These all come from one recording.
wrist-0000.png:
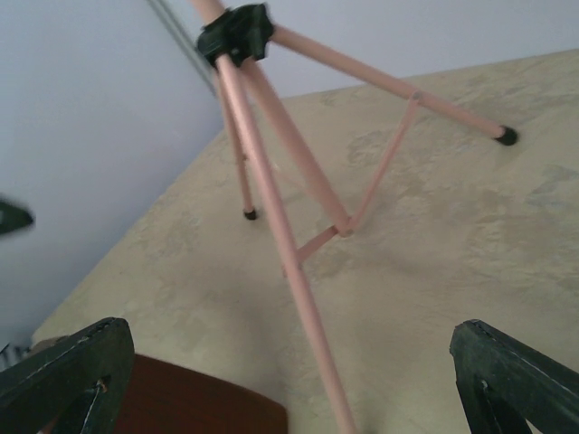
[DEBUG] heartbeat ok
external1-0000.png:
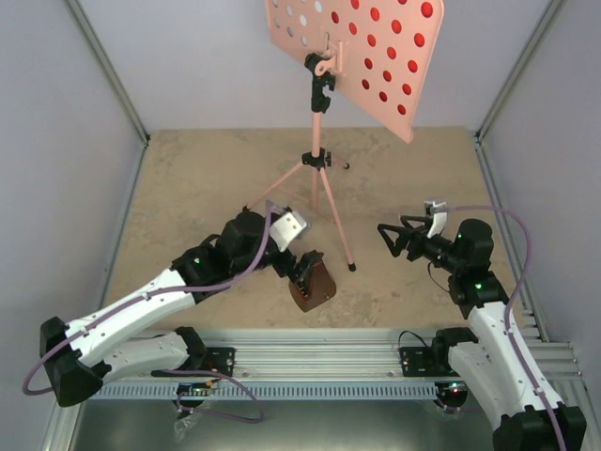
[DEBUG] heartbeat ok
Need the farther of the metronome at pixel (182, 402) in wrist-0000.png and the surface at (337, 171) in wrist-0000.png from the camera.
surface at (337, 171) in wrist-0000.png
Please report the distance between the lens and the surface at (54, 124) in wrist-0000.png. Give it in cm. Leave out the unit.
69.9
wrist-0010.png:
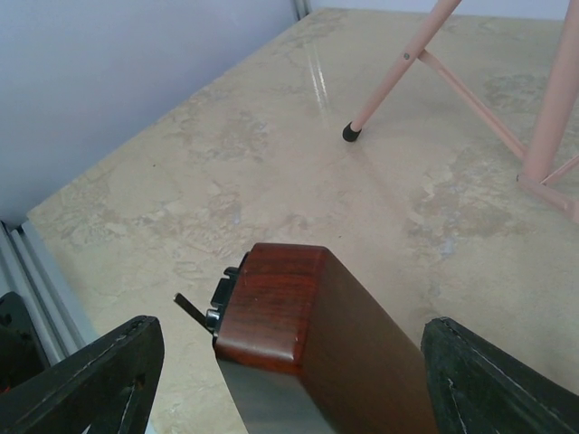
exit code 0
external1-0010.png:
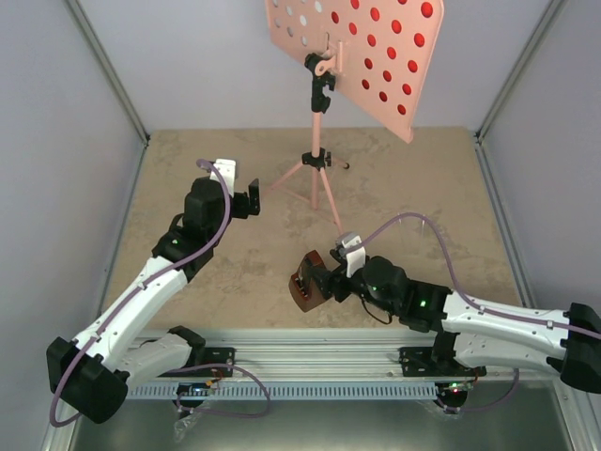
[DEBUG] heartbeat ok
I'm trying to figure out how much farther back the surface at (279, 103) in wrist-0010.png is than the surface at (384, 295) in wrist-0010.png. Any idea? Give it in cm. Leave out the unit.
25.2
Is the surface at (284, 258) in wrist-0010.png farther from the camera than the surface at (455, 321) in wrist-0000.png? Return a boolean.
false
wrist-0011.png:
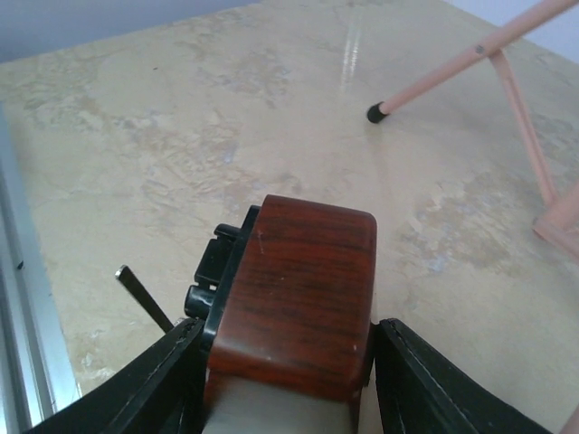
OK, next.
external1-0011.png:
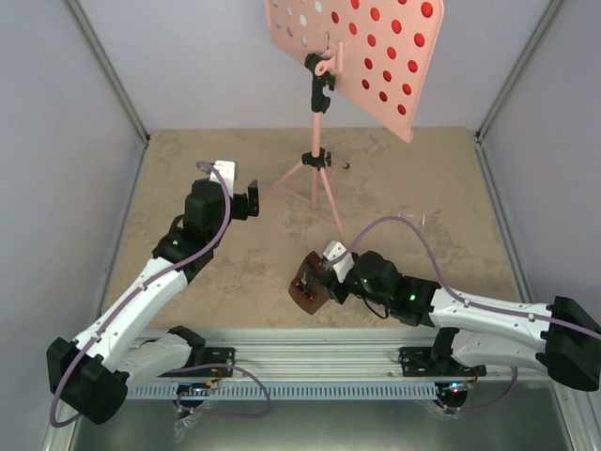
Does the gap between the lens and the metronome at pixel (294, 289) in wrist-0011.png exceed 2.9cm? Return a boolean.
true
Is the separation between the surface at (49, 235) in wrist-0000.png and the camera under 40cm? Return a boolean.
false
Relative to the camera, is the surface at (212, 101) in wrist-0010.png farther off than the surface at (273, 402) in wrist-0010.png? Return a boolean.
true
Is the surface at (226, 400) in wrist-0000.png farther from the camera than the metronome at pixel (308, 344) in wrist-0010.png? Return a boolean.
true
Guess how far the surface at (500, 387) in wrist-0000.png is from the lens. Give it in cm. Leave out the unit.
7.4
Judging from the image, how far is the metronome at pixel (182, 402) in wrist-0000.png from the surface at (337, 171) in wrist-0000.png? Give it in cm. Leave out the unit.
37.5
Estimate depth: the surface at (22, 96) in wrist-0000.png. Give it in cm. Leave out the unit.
65.9
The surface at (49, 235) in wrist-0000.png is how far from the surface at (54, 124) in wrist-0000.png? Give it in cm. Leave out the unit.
22.4
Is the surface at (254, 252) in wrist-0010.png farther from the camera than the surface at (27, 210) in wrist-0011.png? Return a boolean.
false
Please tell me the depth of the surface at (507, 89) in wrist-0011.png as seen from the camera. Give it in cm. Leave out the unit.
26.7
